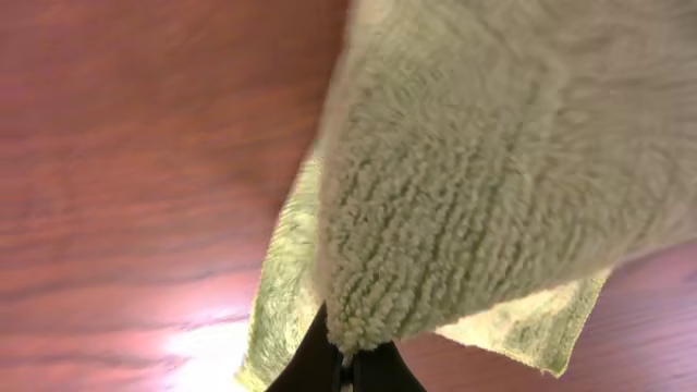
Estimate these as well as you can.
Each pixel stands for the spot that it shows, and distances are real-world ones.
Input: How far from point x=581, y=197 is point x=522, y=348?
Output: Point x=522, y=348 and point x=581, y=197 sit about 3.4 inches from each other.
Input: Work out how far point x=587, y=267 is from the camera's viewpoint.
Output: The image puts point x=587, y=267 at a depth of 7.3 inches.
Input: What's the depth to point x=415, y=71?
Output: Along the camera's viewing axis, point x=415, y=71 is 6.9 inches out.
